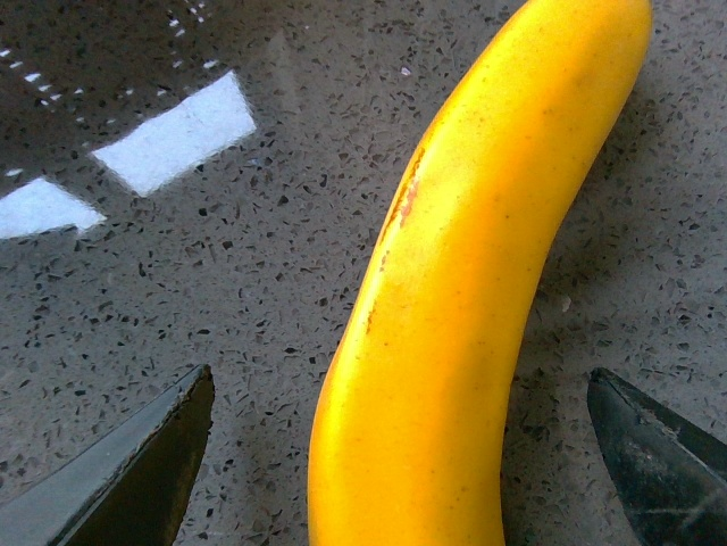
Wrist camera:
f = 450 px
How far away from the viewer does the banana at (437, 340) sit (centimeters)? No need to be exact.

approx. 7 cm

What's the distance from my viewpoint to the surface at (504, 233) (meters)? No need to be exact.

approx. 0.08 m

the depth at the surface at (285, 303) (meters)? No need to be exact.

approx. 0.11 m

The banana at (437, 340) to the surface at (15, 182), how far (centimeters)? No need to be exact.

approx. 12 cm

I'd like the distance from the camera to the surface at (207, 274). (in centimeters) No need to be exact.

approx. 11 cm

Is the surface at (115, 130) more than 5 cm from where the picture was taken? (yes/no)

yes

